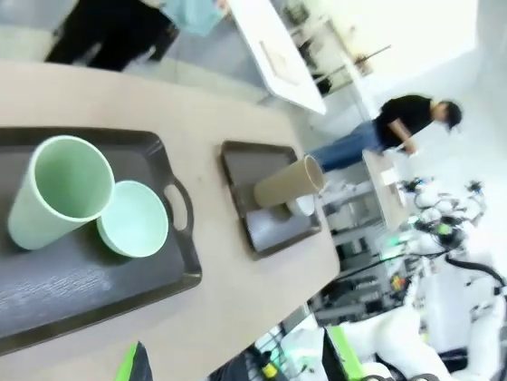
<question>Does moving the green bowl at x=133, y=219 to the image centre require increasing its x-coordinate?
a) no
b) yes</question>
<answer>b</answer>
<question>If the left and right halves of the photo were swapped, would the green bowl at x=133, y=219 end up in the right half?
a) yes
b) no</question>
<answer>a</answer>
